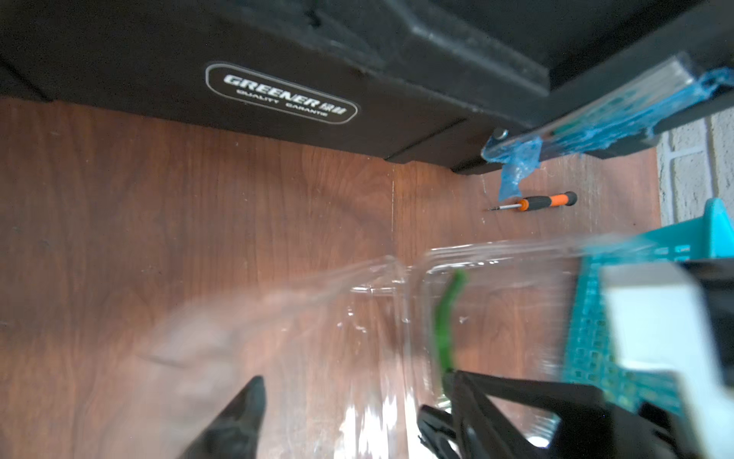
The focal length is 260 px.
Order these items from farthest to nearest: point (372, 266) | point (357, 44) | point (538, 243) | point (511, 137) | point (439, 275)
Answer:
point (538, 243)
point (439, 275)
point (372, 266)
point (511, 137)
point (357, 44)

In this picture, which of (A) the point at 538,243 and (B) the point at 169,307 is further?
(A) the point at 538,243

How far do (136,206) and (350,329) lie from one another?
0.133 m

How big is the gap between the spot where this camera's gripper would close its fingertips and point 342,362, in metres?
0.079

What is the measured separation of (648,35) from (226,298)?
185mm

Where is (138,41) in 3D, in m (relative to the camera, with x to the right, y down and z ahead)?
(-0.065, -0.052, 0.074)

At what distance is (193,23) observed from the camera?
0.218 ft

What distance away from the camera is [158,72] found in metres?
0.089

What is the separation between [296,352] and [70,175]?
13.4 cm

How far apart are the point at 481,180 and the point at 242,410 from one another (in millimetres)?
240

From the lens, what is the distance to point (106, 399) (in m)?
0.115

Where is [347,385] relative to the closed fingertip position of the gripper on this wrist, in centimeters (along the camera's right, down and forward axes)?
(-1.0, 4.3, 7.3)

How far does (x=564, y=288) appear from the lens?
11.70 inches

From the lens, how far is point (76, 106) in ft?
0.377

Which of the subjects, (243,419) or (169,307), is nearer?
(243,419)

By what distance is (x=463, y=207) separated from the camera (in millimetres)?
228

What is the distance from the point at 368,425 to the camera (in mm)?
174

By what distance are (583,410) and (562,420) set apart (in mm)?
11

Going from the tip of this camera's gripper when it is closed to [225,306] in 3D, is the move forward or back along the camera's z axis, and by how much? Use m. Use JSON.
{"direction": "forward", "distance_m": 0.043}

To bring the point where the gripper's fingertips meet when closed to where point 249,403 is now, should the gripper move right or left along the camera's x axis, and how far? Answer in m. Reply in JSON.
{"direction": "left", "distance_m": 0.035}

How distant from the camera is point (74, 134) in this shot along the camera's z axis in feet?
0.374

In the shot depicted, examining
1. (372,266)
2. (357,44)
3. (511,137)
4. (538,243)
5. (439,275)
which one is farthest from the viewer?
(538,243)

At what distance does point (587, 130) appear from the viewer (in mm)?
110

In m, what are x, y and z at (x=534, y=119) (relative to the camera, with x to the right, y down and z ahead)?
(0.068, -0.042, 0.101)

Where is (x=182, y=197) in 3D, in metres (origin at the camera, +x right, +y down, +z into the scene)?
(-0.092, -0.017, 0.132)

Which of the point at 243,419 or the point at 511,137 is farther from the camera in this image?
the point at 511,137
